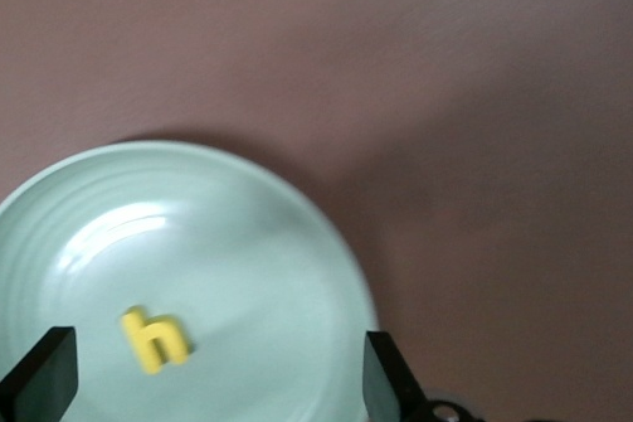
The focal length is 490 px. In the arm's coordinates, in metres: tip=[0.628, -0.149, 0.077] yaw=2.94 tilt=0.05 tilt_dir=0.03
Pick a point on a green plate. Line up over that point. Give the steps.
Green plate: at (235, 367)
Spot straight below the gripper: (238, 281)
Gap right in the picture ≈ -0.002 m
Gap up in the picture ≈ -0.044 m
Picture right, in the arm's axes = (cos(yaw), sin(yaw)) = (cos(2.94), sin(2.94)) = (-0.980, 0.200)
Picture up, in the arm's axes = (-sin(yaw), cos(yaw)) = (-0.200, -0.980)
Move = gap right × picture right + gap up × picture up = -0.002 × (-0.980, 0.200) + (-0.044) × (-0.200, -0.980) = (0.011, 0.043) m
Goal = tip + move = (0.628, -0.149) + (0.011, 0.043) = (0.639, -0.106) m
Length of the move = √(0.011² + 0.043²) = 0.044 m
Already lined up (within 0.02 m)? 0.044 ≥ 0.02, so no
